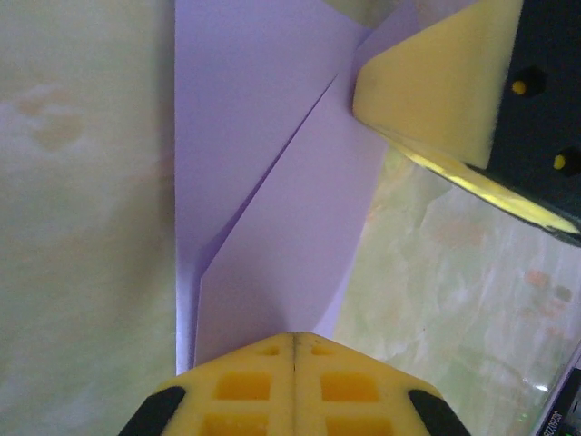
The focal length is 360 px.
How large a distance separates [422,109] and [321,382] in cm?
6.3

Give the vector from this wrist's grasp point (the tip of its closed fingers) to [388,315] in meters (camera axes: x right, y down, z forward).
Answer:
(0.033, 0.005, 0.031)

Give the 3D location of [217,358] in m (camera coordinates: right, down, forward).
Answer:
(-0.017, 0.032, 0.081)

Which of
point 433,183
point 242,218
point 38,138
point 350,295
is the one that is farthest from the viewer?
point 433,183

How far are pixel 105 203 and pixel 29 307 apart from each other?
2.1 cm

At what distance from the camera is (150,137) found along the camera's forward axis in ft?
0.22

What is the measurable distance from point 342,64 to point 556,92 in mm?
50

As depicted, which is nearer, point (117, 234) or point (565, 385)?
point (117, 234)

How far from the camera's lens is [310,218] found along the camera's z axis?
0.10m

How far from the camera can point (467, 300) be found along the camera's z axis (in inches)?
6.66

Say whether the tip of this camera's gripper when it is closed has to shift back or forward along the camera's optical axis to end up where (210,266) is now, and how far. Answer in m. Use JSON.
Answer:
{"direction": "back", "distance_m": 0.017}

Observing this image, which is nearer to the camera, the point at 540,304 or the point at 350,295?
the point at 350,295

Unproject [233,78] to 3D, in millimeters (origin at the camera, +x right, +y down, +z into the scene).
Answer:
(-12, -30, 76)

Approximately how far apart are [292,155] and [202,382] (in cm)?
5.4

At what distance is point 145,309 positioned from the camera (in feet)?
0.23

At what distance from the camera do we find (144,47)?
6.4 centimetres

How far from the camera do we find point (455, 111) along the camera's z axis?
0.07m

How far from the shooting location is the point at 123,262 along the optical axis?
0.07 m

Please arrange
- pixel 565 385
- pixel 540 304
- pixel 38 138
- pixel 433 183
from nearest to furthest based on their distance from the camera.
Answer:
pixel 38 138 → pixel 433 183 → pixel 540 304 → pixel 565 385

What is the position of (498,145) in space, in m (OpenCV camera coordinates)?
(0.042, -0.014, 0.071)

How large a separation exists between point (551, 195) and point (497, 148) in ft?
0.05

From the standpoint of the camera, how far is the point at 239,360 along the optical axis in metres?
0.07

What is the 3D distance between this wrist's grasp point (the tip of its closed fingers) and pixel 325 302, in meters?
0.01

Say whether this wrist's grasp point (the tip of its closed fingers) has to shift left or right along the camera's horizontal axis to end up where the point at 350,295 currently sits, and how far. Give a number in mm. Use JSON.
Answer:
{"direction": "right", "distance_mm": 18}

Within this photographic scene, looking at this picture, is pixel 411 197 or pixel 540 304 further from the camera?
pixel 540 304

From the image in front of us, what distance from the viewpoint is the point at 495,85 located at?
2.76 inches
